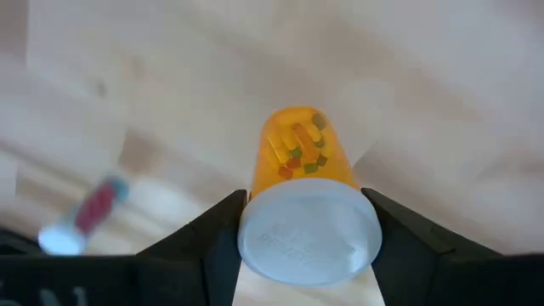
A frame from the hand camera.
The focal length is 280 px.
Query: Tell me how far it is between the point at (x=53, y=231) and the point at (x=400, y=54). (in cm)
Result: It comes to 24.1 centimeters.
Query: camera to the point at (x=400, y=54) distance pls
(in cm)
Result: It's 15.7 centimeters away.
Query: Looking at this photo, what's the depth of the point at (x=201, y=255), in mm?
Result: Estimated at 63 millimeters.
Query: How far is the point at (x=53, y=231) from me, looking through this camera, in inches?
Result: About 7.0 inches.
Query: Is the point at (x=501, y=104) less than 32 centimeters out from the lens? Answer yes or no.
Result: yes
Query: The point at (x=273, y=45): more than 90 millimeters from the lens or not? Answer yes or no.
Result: yes
